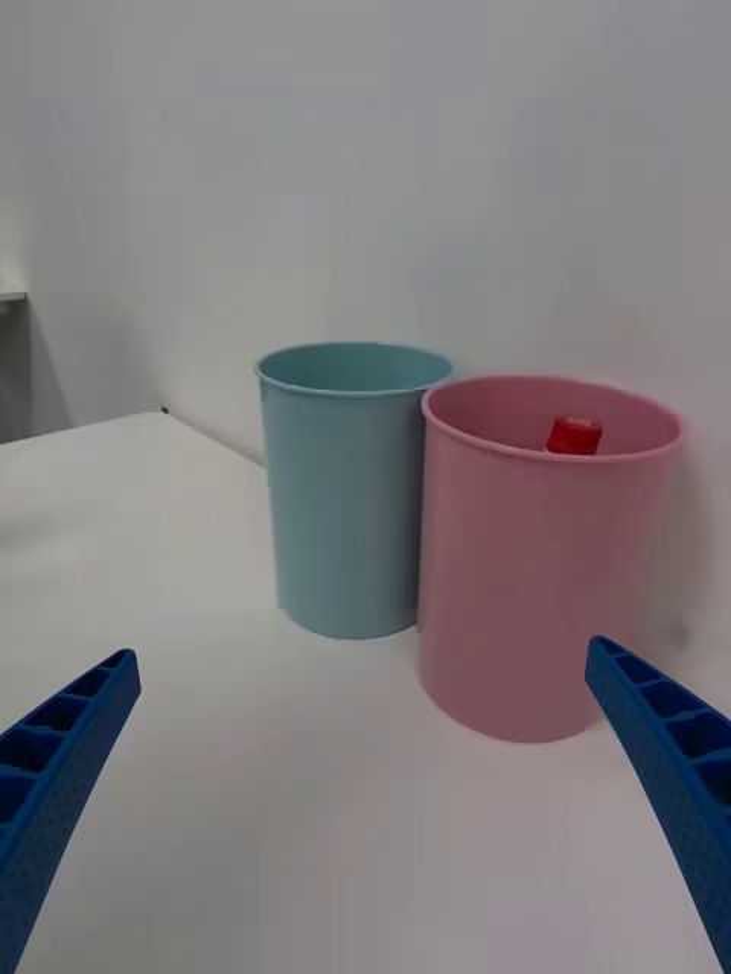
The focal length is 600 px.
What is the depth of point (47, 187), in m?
1.151
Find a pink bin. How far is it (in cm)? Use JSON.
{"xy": [517, 566], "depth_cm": 35.9}
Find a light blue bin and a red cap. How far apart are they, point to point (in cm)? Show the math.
Light blue bin: at (343, 445), depth: about 43.1 cm
Red cap: at (567, 434), depth: about 40.9 cm
Difference in the image plane: about 15.4 cm
Depth difference = 43.1 - 40.9 = 2.2 cm
Distance = sqrt(difference in the image plane^2 + depth difference^2) = sqrt(15.4^2 + 2.2^2) = 15.6 cm
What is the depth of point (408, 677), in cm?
47.6
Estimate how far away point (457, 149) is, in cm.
47.4
